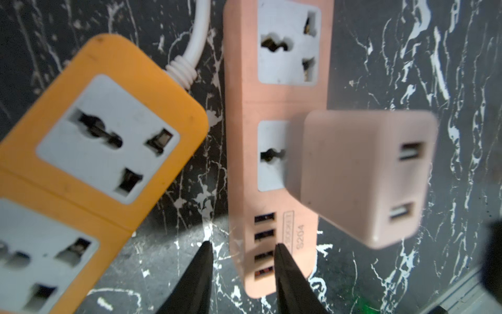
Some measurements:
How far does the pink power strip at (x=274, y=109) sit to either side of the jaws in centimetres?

1.3 right

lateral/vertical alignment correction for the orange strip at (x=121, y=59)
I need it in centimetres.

4.2 left, 8.8 up

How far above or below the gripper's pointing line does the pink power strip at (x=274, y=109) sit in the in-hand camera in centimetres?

6.9 up

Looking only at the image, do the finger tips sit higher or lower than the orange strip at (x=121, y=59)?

lower

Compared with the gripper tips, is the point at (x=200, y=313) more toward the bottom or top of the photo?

bottom

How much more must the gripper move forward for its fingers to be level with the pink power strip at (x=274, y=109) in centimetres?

1.9

